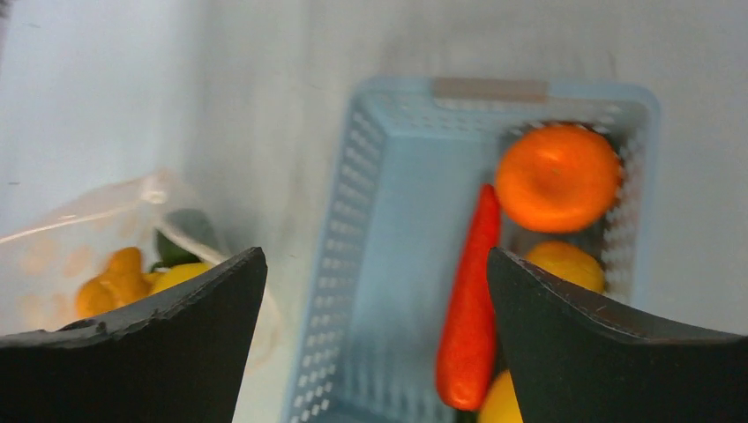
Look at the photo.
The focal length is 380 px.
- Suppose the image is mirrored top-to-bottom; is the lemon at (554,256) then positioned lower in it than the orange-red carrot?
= yes
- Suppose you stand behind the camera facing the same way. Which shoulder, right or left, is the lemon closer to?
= right
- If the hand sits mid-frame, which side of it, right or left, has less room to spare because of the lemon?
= right
